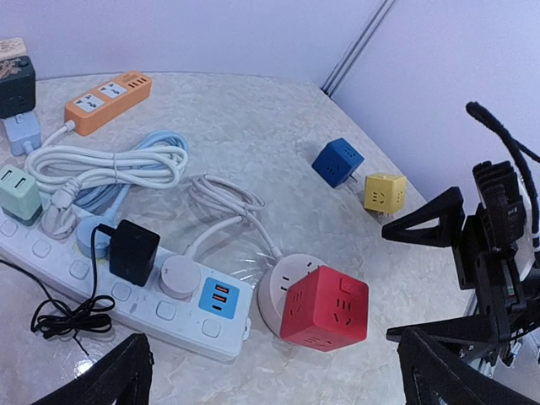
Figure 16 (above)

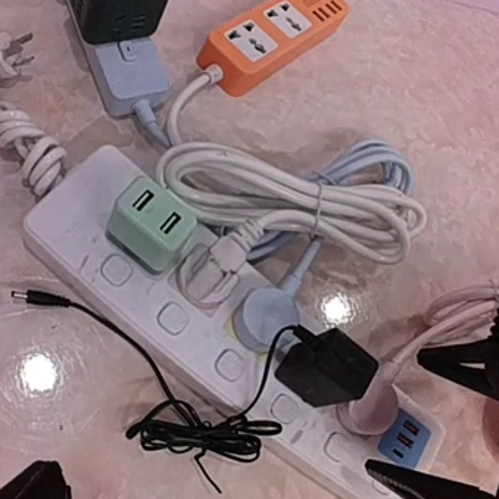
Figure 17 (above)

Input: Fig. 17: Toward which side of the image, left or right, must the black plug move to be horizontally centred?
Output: left
